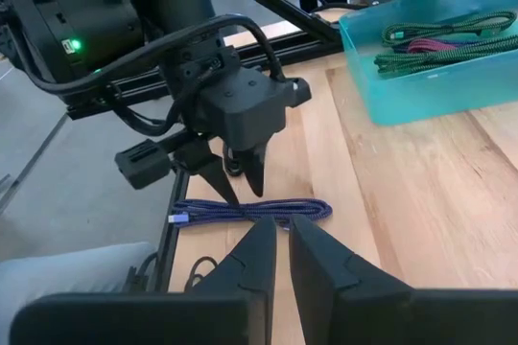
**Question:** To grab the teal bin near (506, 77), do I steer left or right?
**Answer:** Right

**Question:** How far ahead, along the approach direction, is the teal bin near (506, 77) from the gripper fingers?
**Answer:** About 0.233 m

